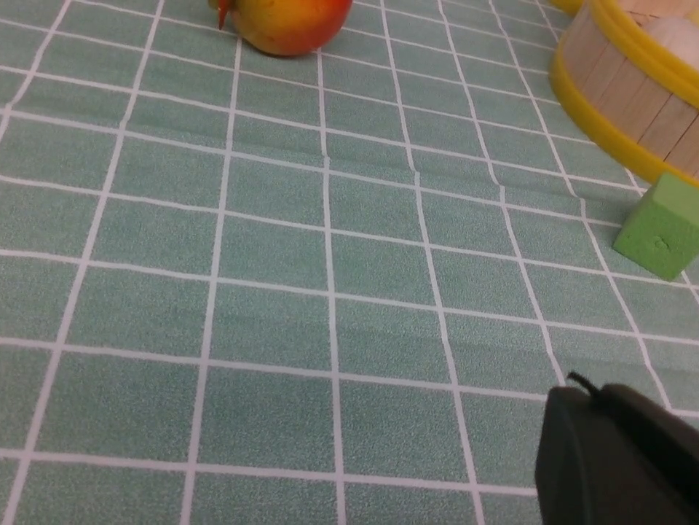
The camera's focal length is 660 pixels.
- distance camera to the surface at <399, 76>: 0.411 m
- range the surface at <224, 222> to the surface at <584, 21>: 0.292 m
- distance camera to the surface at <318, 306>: 0.265 m
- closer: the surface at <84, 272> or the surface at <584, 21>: The surface at <84, 272>
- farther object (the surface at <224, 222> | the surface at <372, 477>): The surface at <224, 222>
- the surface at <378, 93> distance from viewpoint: 0.390 m
